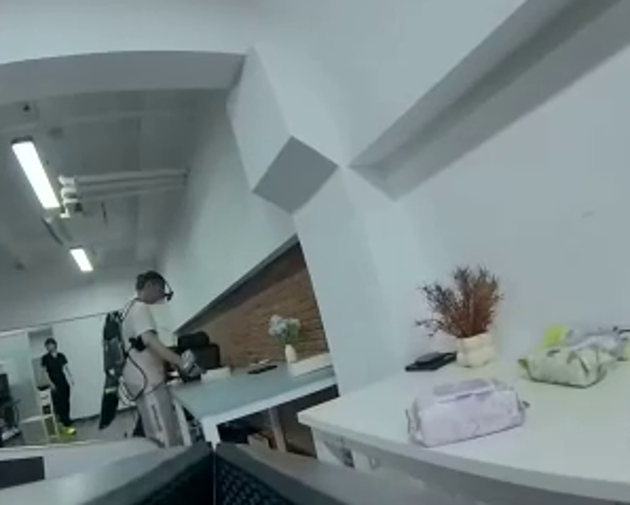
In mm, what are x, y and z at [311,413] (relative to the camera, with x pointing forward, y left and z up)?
(748, -7, -393)

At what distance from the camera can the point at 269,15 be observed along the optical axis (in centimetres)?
132.4

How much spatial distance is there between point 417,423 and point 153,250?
16.633 feet

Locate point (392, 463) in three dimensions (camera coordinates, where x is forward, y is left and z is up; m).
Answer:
(0.525, -0.159, -0.370)

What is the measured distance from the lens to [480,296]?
2.649 feet

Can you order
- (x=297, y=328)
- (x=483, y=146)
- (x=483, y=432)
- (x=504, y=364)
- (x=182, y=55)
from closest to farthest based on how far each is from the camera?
1. (x=483, y=432)
2. (x=504, y=364)
3. (x=483, y=146)
4. (x=182, y=55)
5. (x=297, y=328)

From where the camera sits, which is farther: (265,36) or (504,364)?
(265,36)

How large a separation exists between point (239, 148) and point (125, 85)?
580 mm

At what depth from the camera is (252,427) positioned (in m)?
2.66

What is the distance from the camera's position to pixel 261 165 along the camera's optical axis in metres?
1.30

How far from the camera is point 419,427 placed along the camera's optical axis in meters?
0.45

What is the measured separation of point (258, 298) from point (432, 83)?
6.153 ft

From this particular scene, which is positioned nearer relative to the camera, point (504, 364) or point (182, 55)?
point (504, 364)

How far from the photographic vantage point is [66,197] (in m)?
2.60

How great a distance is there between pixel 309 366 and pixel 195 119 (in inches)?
91.39

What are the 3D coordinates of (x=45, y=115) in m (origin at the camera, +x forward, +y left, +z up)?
(1.963, 2.093, 1.236)

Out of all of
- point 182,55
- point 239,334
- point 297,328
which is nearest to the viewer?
point 182,55

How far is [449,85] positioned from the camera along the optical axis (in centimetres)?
84.0

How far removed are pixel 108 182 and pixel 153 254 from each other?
220.7 centimetres

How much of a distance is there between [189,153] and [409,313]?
264.0cm

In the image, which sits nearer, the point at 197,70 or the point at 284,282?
the point at 197,70

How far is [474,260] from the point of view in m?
0.99

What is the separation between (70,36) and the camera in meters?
0.92
